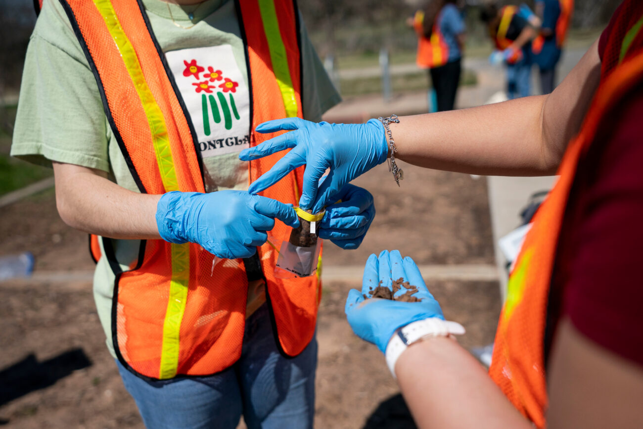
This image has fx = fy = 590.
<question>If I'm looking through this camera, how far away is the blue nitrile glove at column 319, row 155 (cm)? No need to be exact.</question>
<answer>The blue nitrile glove at column 319, row 155 appears at a camera distance of 70 cm.</answer>
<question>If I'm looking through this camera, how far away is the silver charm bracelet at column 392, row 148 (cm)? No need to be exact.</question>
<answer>The silver charm bracelet at column 392, row 148 appears at a camera distance of 75 cm.</answer>
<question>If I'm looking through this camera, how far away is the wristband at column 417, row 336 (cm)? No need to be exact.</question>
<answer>The wristband at column 417, row 336 appears at a camera distance of 53 cm.</answer>
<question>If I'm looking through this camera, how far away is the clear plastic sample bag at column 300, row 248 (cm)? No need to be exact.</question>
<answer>The clear plastic sample bag at column 300, row 248 appears at a camera distance of 74 cm.</answer>
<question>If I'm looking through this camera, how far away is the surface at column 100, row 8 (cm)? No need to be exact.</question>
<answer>The surface at column 100, row 8 appears at a camera distance of 67 cm.</answer>
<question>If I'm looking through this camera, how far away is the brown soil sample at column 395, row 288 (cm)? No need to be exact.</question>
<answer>The brown soil sample at column 395, row 288 appears at a camera distance of 62 cm.</answer>
